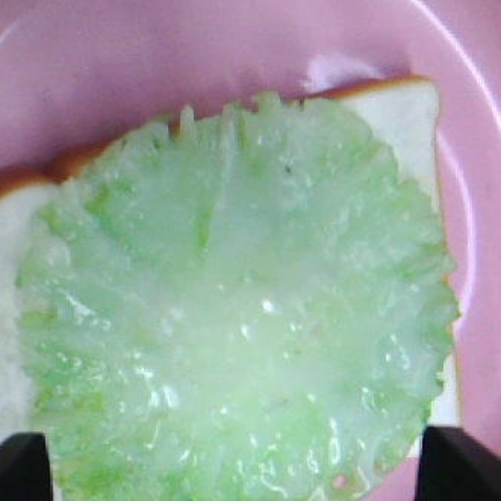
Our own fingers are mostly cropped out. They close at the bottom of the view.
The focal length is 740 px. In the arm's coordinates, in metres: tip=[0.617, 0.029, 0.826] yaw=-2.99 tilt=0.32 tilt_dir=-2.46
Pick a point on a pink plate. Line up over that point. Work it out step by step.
Pink plate: pixel (20, 58)
Going straight down, the gripper lands at: (149, 359)
Gap right in the image: about -0.027 m
Gap up in the image: about 0.072 m
Image right, in the arm's axes = (cos(yaw), sin(yaw)) = (cos(-2.99), sin(-2.99)) = (-0.989, -0.151)
Image up, in the arm's axes = (-sin(yaw), cos(yaw)) = (0.151, -0.989)
Move = gap right * image right + gap up * image up = -0.027 * (-0.989, -0.151) + 0.072 * (0.151, -0.989) = (0.038, -0.067) m
New position = tip + move = (0.617, 0.029) + (0.038, -0.067) = (0.655, -0.038) m
Distance to move = sqrt(0.038^2 + (-0.067)^2) = 0.077 m
Lined up before moving (within 0.02 m)? 0.077 >= 0.02, so no
